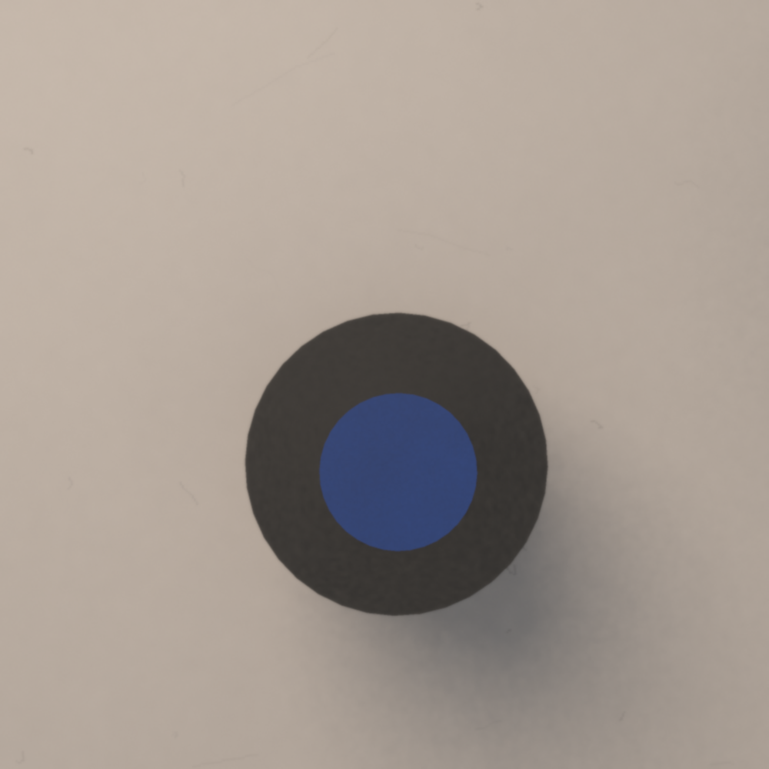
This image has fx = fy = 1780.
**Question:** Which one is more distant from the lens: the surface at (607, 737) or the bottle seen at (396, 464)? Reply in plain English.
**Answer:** When the surface at (607, 737) and the bottle seen at (396, 464) are compared by camera distance, the farther is the surface at (607, 737).

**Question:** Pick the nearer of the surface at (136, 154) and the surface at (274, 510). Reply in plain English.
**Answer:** In the depth comparison of the surface at (136, 154) and the surface at (274, 510), the closer one is the surface at (274, 510).

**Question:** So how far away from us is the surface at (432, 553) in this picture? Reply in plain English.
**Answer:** The distance from the camera to the surface at (432, 553) is 36.7 cm.

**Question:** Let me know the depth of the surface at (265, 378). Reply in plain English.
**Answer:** The distance between the camera and the surface at (265, 378) comes out to 51.9 cm.

